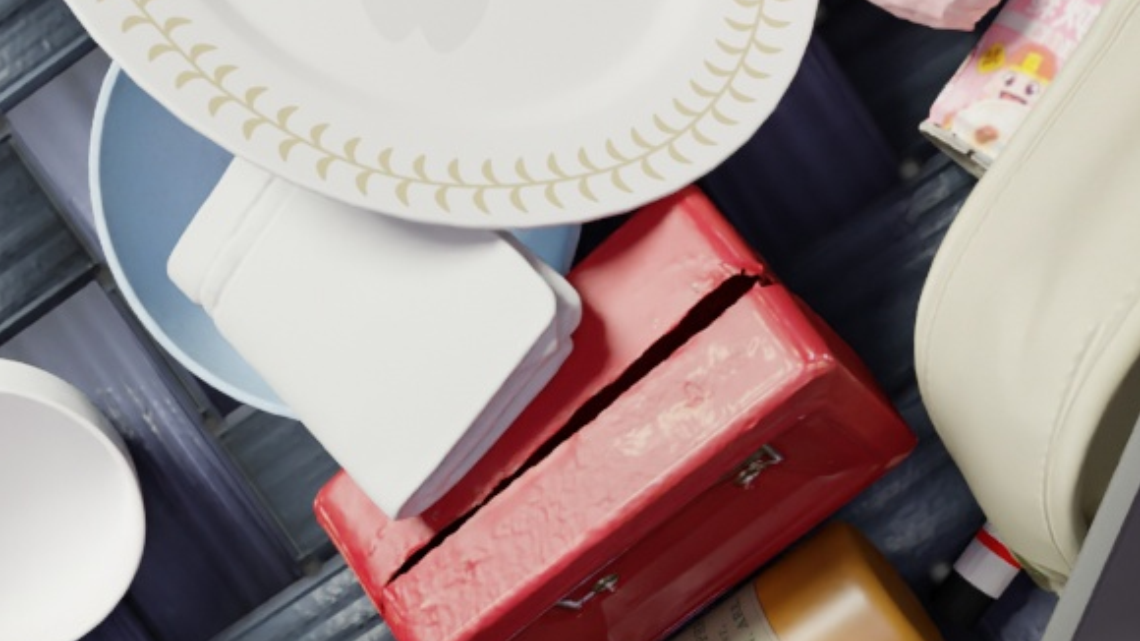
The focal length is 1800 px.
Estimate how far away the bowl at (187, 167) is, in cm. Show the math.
Endpoints: (97, 99), (570, 266)
Actual size ≈ 16.2 cm
Size in pixels = √((570 - 97)² + (266 - 99)²) = 502 px
Distance from the camera = focal length · actual size / size in pixels = 1800 · 16.2 / 502 = 58.1 cm
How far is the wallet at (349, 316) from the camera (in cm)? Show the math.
Endpoints: (231, 163), (503, 434)
Actual size ≈ 11.1 cm
Size in pixels = √((503 - 231)² + (434 - 163)²) = 384 px
Distance from the camera = focal length · actual size / size in pixels = 1800 · 11.1 / 384 = 52.0 cm
